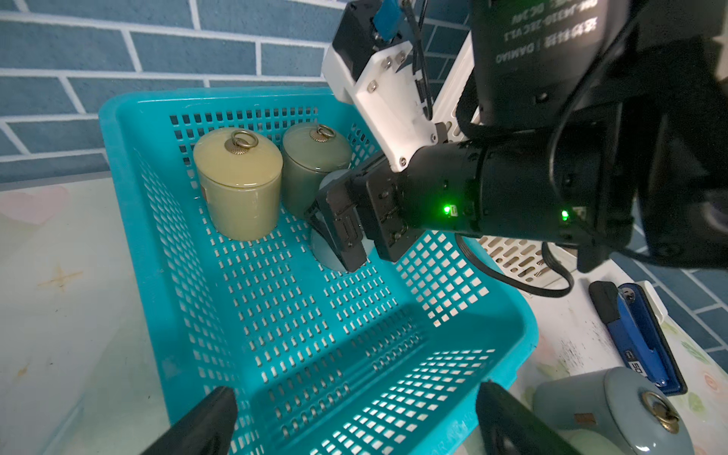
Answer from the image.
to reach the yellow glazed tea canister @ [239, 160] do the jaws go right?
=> no
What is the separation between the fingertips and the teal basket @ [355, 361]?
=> ~17.9cm
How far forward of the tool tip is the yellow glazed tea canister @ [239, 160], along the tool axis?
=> ~18.1cm
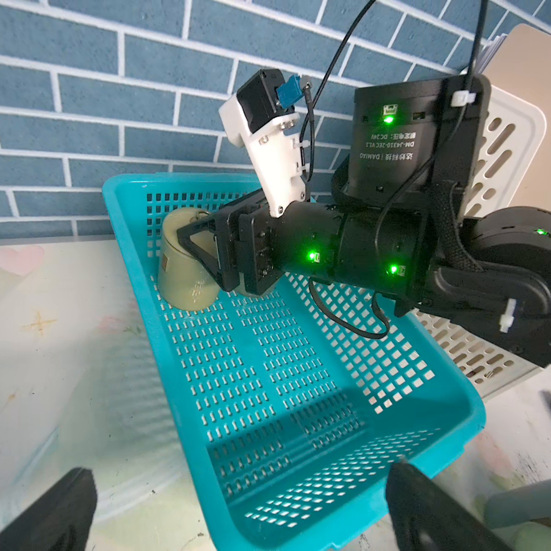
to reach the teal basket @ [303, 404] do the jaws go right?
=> yes
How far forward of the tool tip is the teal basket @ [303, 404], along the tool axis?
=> ~19.0cm
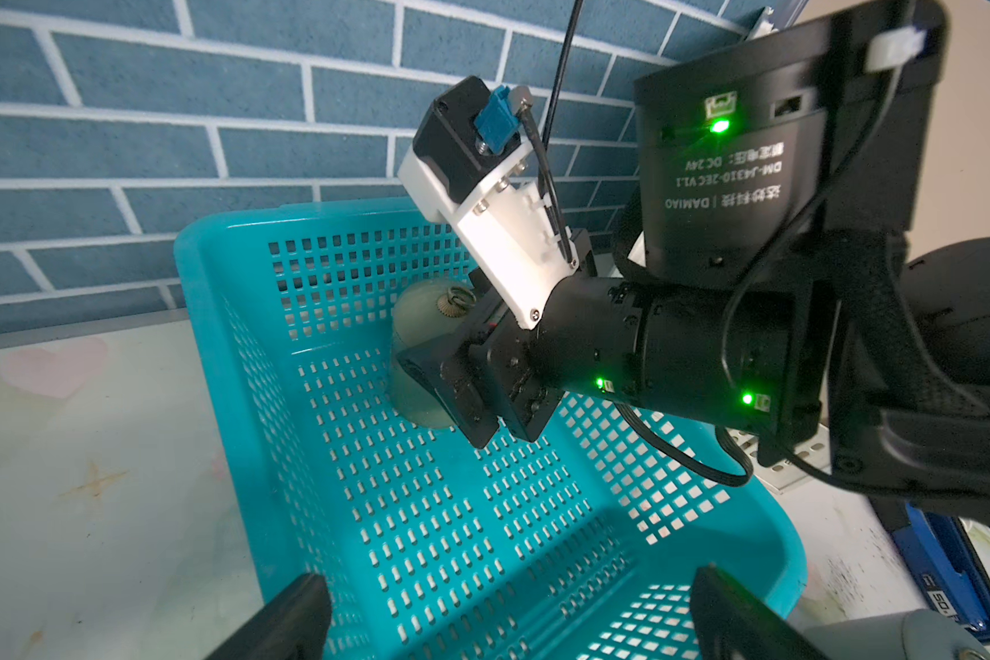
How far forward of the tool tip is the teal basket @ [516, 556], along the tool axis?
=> ~12.5cm
